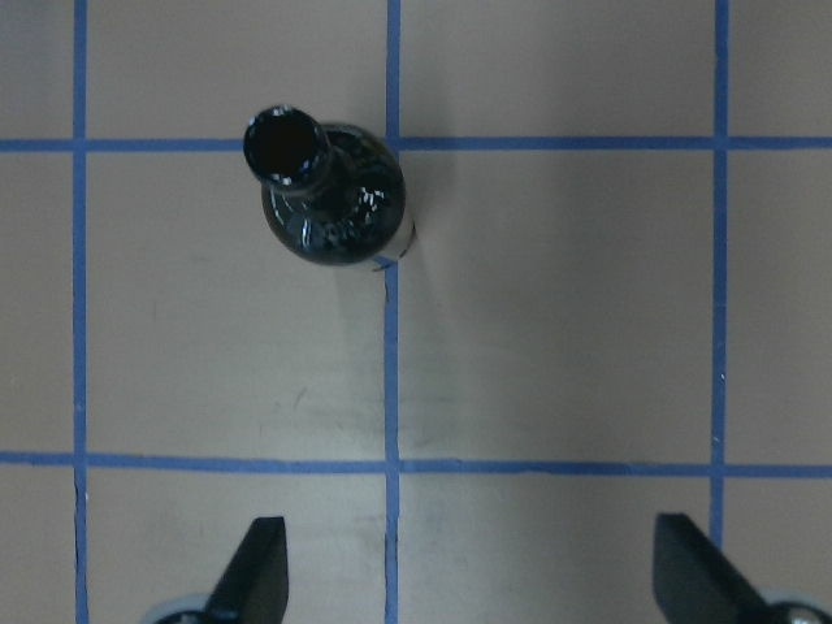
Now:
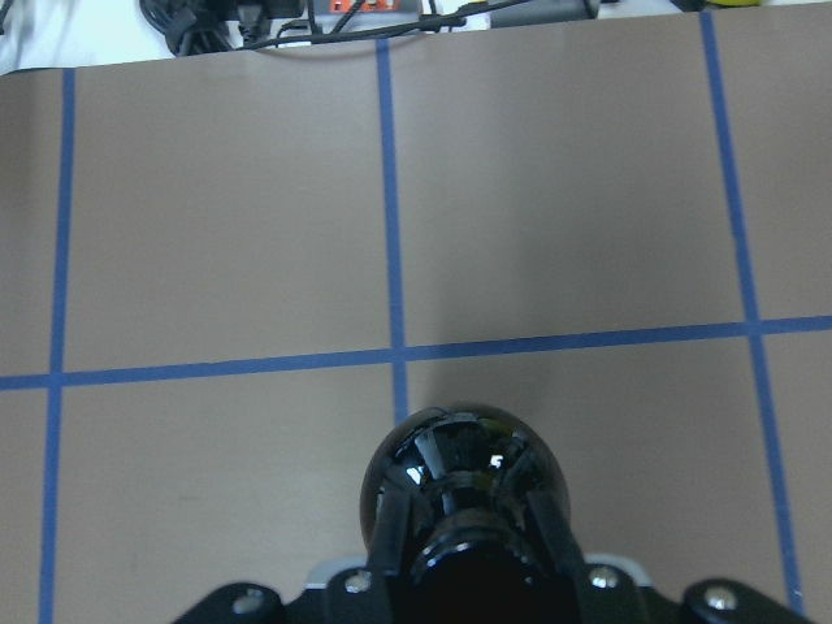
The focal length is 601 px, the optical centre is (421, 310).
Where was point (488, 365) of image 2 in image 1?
[477, 161]
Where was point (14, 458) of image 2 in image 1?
[45, 213]
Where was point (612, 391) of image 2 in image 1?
[587, 193]
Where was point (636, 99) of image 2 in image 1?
out of view
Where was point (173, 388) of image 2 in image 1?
[188, 160]
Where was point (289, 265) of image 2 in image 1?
[298, 52]
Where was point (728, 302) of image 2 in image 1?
[706, 118]
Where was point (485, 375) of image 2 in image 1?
[473, 169]
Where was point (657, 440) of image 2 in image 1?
[621, 239]
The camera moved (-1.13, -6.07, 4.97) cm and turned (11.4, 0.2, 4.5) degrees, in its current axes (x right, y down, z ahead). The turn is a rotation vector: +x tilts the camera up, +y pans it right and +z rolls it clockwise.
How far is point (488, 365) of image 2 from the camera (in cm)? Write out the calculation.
In image 1: (477, 161)
Lens distortion: small
Corrected for the turn = (477, 161) rotated by (-11.4, -0.2, -4.5) degrees = (466, 280)
Shift in y = 280 - 365 = -85 px
Pixels from centre = 280 - 310 = -30 px
Depth = (focal length · move down - pixels from centre · move ahead) / shift = (601 · (-6.07) - (-30) · 4.97) / (-85) = (-3648.07 - (-149.1)) / (-85) = -3498.97 / (-85) = 41.2 cm
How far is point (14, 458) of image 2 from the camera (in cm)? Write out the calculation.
In image 1: (45, 213)
Lens distortion: small
Corrected for the turn = (45, 213) rotated by (-11.4, -0.2, -4.5) degrees = (43, 363)
Shift in y = 363 - 458 = -95 px
Pixels from centre = 363 - 310 = 53 px
Depth = (focal length · move down - pixels from centre · move ahead) / shift = (601 · (-6.07) - 53 · 4.97) / (-95) = (-3648.07 - 263.41) / (-95) = -3911.48 / (-95) = 41.2 cm
